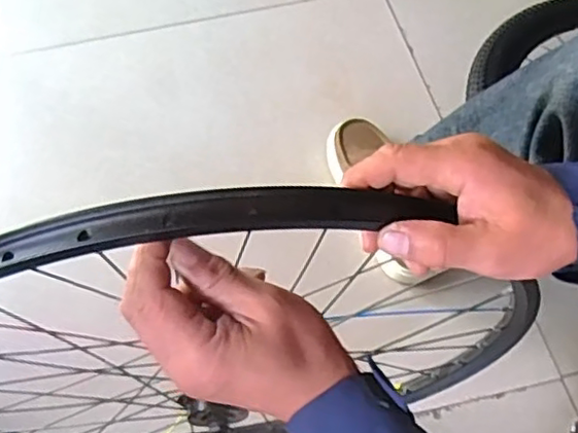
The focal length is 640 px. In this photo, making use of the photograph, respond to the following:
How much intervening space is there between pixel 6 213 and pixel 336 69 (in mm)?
599

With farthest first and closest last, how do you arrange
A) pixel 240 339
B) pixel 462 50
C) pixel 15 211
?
pixel 462 50 → pixel 15 211 → pixel 240 339

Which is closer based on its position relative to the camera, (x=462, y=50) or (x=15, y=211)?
(x=15, y=211)

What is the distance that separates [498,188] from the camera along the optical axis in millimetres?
364

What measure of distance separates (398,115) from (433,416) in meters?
0.481

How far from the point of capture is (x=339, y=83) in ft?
3.606

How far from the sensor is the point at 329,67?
111.7 cm

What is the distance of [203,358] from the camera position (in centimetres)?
34.0

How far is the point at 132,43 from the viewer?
3.742 ft

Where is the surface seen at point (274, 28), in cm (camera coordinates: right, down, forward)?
(-2.7, -35.1, 116.0)

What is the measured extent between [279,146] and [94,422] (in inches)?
19.78

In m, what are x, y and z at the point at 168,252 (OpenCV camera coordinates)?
(-0.068, 0.020, 0.357)

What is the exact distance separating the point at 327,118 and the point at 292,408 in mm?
755

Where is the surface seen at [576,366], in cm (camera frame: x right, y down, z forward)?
(36.9, 19.2, 85.2)

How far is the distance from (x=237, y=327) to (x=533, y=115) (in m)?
0.329

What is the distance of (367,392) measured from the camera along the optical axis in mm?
361

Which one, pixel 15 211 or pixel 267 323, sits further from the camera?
pixel 15 211

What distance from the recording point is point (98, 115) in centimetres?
106.2

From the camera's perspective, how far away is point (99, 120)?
3.470 ft

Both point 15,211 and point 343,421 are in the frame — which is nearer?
point 343,421

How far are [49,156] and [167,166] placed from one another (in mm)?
199

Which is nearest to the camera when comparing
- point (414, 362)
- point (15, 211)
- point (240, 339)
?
point (240, 339)

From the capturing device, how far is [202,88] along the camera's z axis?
3.556 ft
